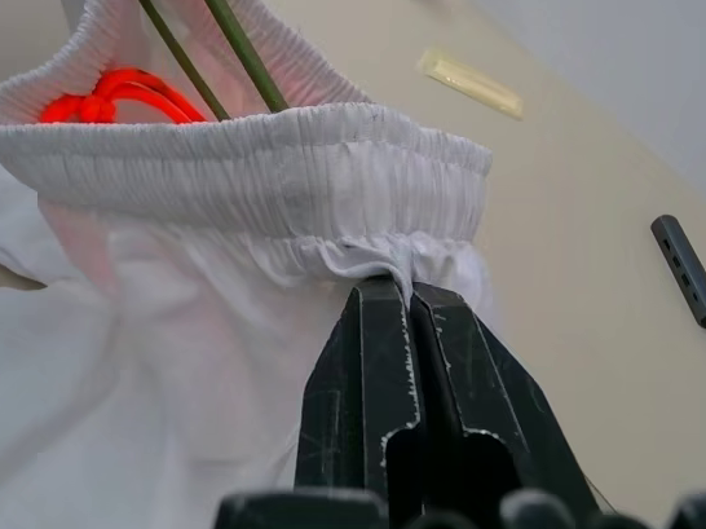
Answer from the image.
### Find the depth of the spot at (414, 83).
The camera is 52.4 cm from the spot at (414, 83).

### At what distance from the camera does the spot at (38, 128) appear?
The spot at (38, 128) sits about 12.1 cm away.

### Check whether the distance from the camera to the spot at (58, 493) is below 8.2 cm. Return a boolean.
False

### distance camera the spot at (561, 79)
59.9 cm from the camera.

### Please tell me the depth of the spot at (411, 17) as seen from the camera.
Roughly 64.1 cm.

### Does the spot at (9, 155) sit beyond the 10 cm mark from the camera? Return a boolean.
True

